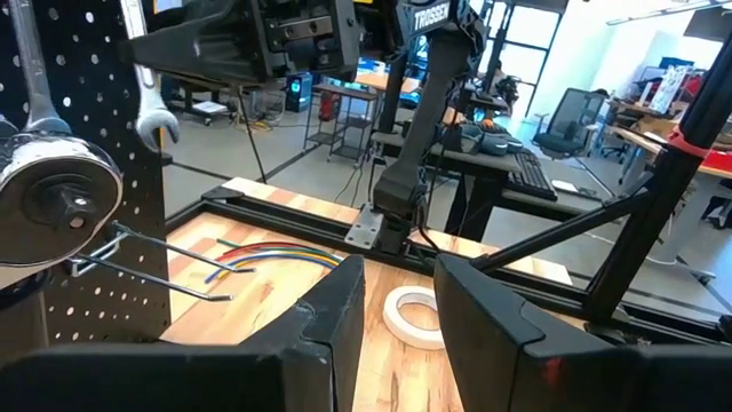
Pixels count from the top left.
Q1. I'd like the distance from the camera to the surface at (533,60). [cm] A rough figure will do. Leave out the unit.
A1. 451

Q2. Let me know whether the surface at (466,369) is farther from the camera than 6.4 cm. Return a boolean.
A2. true

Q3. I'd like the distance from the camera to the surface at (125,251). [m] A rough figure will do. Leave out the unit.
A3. 0.32

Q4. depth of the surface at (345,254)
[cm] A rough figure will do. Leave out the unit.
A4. 68

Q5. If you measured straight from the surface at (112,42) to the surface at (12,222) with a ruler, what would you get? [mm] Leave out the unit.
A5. 202

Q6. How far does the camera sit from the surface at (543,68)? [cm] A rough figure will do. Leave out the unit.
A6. 449

